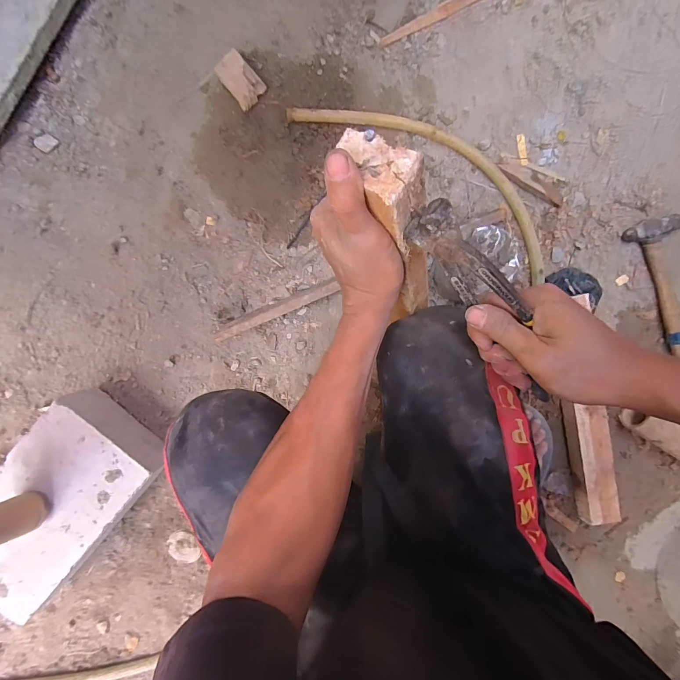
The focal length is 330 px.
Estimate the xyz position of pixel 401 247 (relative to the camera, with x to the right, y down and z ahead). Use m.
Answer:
(0.047, -0.070, 0.255)

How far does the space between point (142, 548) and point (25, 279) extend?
1.832 feet

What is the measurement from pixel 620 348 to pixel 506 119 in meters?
0.593

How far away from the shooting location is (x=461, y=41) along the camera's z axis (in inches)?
24.37

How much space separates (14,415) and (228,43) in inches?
31.70

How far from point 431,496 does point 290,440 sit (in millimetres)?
168

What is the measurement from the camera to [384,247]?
240 millimetres

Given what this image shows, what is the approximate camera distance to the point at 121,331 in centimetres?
63.4

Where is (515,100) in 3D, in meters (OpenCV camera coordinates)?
(0.329, -0.447, 0.624)

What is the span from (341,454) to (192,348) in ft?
1.594

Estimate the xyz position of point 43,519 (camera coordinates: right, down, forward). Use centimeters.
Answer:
(-47.4, 28.7, 53.4)

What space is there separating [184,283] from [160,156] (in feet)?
0.809

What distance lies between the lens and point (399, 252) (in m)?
0.257

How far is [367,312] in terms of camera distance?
0.881 ft

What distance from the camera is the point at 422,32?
24.34 inches

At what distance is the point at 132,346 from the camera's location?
25.16 inches

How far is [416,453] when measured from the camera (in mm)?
338

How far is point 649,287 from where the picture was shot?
62.1 cm
